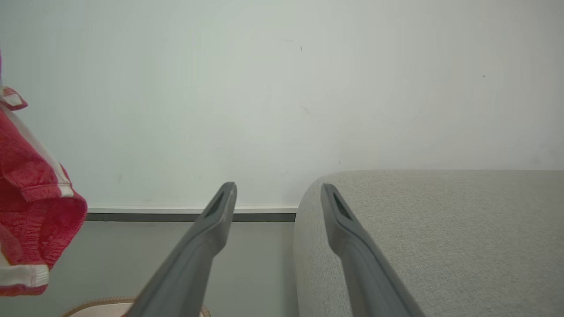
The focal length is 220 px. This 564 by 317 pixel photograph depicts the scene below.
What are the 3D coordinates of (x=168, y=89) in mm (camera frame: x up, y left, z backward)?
(249, 323, -609)

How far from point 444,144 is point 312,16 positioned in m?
0.581

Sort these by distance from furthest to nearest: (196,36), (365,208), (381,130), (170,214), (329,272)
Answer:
(170,214) → (381,130) → (196,36) → (365,208) → (329,272)

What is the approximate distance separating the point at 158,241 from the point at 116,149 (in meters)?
0.341

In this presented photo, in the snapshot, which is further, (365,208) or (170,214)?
(170,214)

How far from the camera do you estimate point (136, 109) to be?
631 mm

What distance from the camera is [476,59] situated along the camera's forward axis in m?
0.582

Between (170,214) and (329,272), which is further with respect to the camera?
(170,214)

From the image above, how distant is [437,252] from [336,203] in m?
0.253

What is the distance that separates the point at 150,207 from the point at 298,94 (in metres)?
0.667

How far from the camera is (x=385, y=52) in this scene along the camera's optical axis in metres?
0.576

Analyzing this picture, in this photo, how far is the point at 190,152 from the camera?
2.300 feet

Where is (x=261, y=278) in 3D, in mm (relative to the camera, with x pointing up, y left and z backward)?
(-300, 60, -627)

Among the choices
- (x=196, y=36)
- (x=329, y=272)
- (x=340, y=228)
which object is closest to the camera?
(x=340, y=228)

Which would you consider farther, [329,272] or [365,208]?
[365,208]

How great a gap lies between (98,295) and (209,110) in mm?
597

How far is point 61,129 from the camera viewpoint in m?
0.648

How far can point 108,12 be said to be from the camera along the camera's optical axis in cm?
51.7

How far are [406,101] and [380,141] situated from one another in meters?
0.140

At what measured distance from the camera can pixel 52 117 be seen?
630mm

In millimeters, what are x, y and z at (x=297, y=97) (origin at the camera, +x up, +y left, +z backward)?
(233, -47, -629)

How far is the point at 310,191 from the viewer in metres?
0.484

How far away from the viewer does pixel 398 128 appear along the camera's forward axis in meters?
0.677
